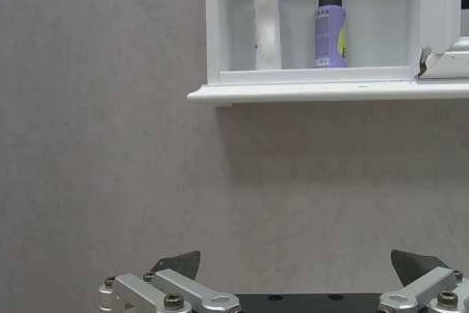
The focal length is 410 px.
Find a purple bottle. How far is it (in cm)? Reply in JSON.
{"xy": [330, 18], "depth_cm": 57.5}
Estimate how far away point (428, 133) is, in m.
0.622
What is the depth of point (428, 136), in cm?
62.3
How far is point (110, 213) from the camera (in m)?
0.709
